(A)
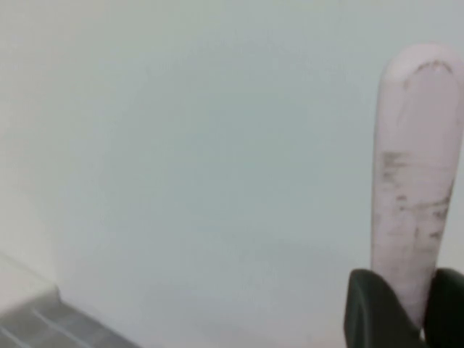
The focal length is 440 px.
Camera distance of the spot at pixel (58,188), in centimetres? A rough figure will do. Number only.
51
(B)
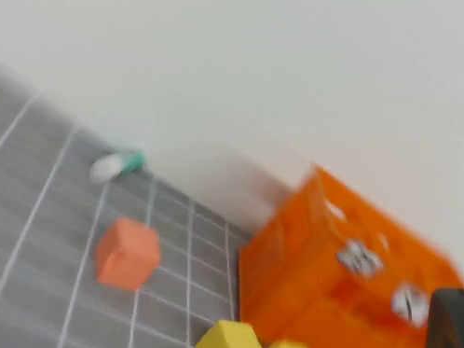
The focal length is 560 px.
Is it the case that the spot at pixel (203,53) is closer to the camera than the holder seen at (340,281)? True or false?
false
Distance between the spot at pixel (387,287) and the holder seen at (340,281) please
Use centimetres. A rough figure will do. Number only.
6
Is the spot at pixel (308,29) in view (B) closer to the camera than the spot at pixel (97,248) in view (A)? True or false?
false
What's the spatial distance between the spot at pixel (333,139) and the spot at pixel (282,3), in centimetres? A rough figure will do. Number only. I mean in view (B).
16
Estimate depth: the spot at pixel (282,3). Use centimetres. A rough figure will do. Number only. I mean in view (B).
57
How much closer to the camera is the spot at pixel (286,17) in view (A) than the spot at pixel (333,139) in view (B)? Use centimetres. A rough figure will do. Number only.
33
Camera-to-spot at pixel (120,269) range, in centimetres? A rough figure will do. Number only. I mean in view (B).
46
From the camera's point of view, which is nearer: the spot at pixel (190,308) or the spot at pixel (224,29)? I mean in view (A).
spot at pixel (224,29)
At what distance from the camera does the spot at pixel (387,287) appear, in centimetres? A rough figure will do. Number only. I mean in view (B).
53
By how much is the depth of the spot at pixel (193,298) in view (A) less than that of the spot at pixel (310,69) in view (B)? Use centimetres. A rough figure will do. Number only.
17
